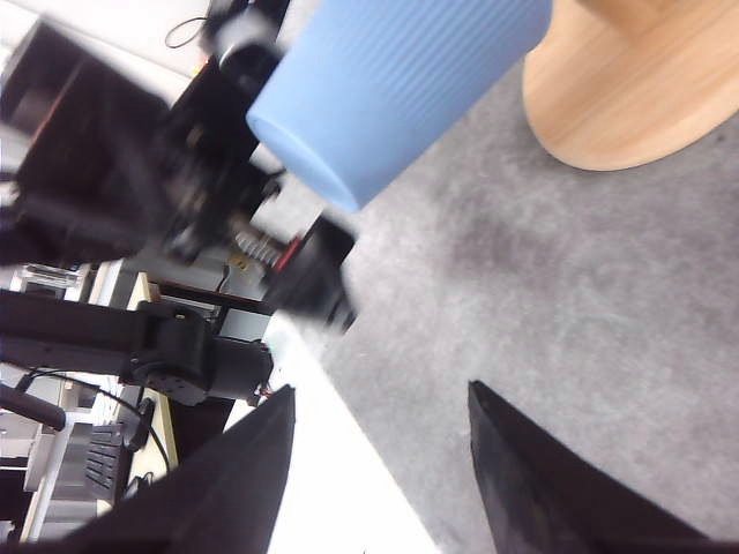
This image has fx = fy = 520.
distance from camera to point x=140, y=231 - 25.6 cm
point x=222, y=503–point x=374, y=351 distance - 32.6 cm
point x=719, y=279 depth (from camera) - 21.2 cm
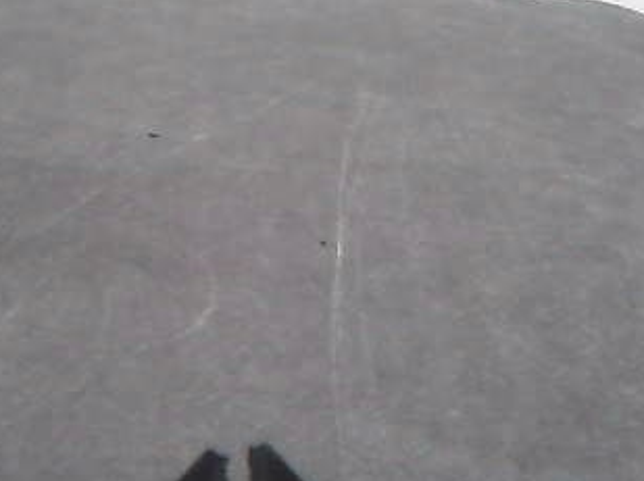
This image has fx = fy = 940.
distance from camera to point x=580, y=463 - 30.4 cm
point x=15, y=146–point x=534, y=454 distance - 25.4 cm
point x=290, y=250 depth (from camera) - 37.8 cm
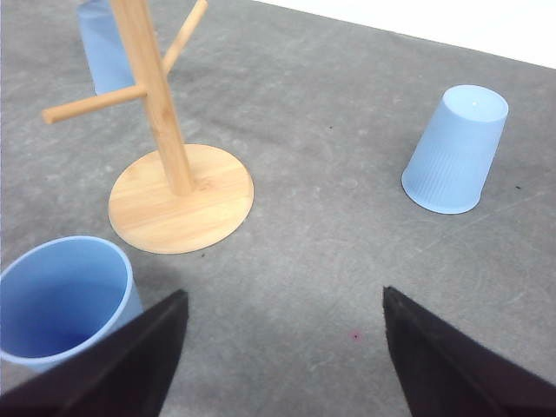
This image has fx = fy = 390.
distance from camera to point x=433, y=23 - 64.1 cm
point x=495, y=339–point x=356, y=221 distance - 15.8 cm
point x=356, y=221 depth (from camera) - 40.4 cm
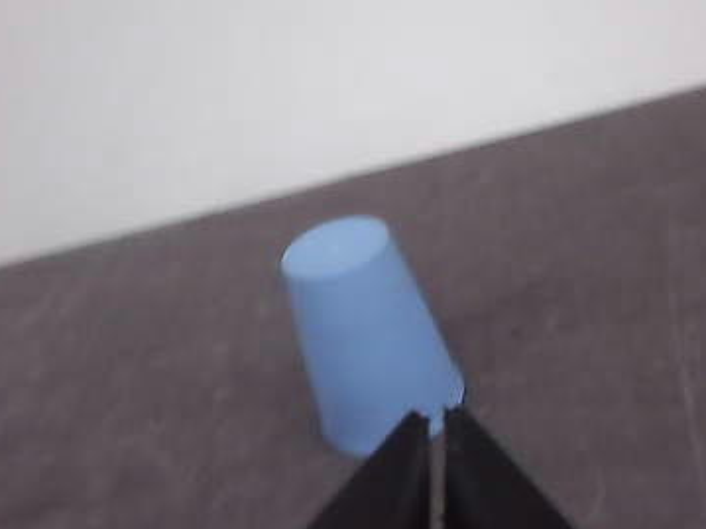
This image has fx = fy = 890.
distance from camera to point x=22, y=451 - 57.8 cm
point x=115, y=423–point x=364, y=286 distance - 22.2 cm
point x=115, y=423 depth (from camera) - 57.2 cm
